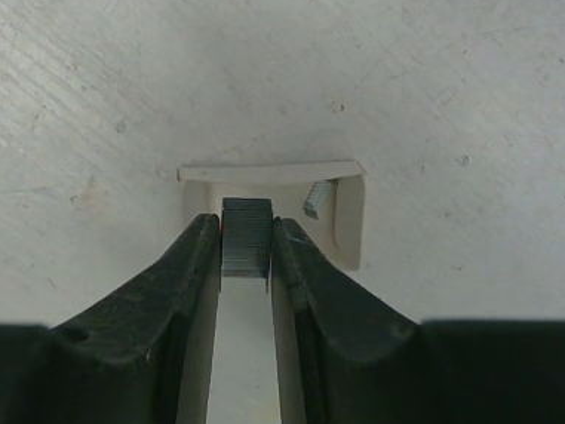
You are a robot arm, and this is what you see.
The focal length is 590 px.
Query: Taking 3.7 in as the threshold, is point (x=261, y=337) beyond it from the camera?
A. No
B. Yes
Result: B
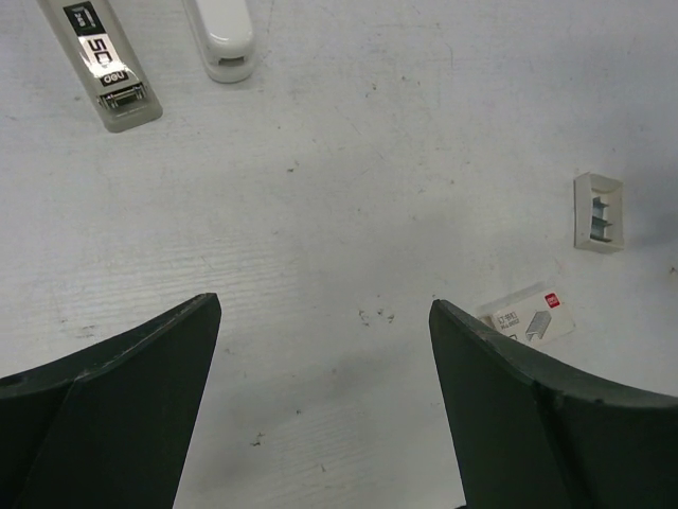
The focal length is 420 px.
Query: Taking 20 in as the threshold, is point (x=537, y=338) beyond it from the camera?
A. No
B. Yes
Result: A
